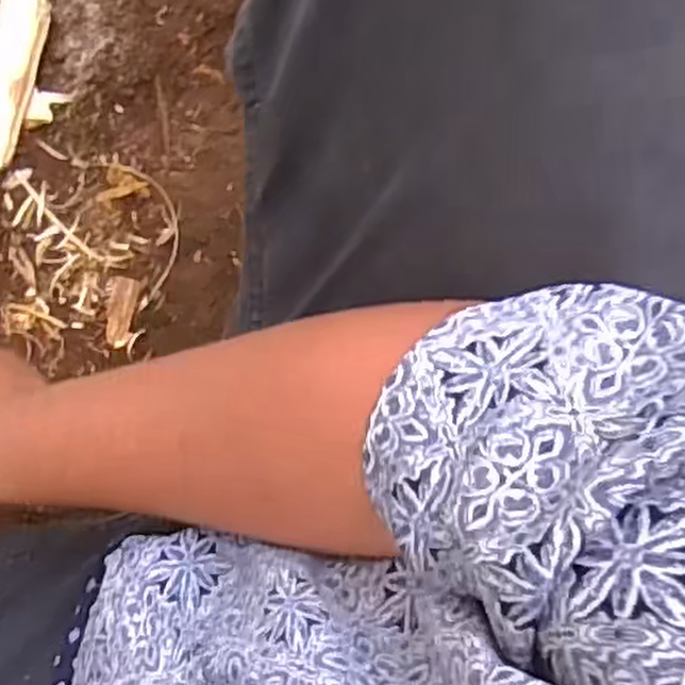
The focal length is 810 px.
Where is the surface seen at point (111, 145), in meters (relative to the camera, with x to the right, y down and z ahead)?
(-0.177, -0.151, 0.593)

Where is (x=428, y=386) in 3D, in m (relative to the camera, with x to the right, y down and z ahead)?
(0.023, 0.012, 0.233)

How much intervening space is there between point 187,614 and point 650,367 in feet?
0.582

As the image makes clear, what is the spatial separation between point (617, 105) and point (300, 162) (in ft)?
0.365

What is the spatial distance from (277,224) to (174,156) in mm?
289

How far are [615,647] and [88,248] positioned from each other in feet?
1.653

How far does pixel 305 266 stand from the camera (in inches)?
13.43

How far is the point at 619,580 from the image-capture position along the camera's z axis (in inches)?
6.91

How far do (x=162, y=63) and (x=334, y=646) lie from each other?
1.598 ft

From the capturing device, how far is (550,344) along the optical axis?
8.82 inches

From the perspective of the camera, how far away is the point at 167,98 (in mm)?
596

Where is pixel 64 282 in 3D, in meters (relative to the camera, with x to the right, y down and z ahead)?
(-0.214, -0.047, 0.595)

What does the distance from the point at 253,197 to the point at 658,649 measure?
0.236 m

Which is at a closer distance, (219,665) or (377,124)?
(219,665)

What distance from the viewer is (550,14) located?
0.240m

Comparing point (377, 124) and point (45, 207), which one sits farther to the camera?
point (45, 207)

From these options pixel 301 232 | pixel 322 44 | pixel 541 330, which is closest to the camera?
pixel 541 330

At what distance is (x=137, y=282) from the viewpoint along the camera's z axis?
0.592 metres

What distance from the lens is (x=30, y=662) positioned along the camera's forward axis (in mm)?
372

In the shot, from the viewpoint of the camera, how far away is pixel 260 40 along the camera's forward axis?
30.2 centimetres

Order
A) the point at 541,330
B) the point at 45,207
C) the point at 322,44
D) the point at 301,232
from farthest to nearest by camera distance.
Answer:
the point at 45,207
the point at 301,232
the point at 322,44
the point at 541,330

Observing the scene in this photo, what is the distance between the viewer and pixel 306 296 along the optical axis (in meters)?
0.344
